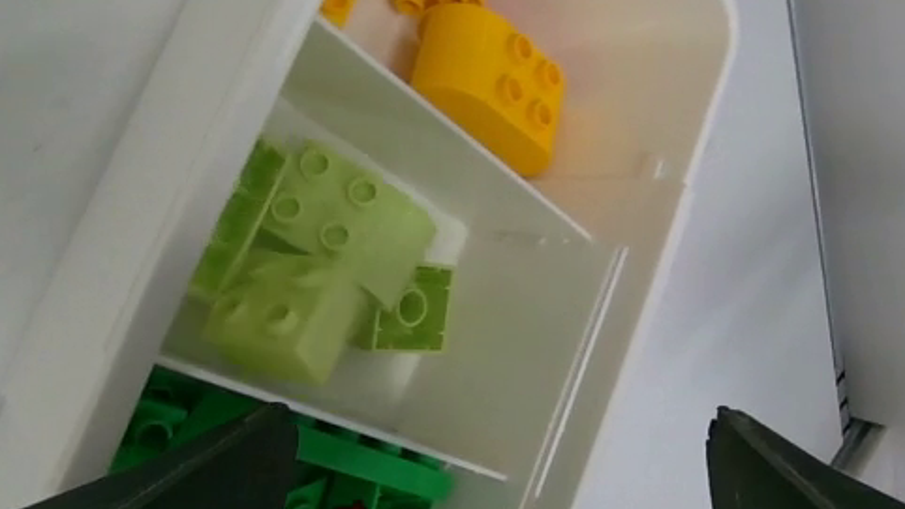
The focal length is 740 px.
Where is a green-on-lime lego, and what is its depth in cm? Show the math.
Position in the image: (333, 211)
Endpoints: (280, 179), (417, 262)
Apparent size = √((417 - 280)² + (262 - 179)²) = 160 px
Physical size ≈ 4.7 cm
Depth = focal length · physical size / apparent size = 740 · 4.7 / 160 = 21.7 cm
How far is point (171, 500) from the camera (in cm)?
10.0
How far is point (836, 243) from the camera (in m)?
0.60
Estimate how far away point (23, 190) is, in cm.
19.0
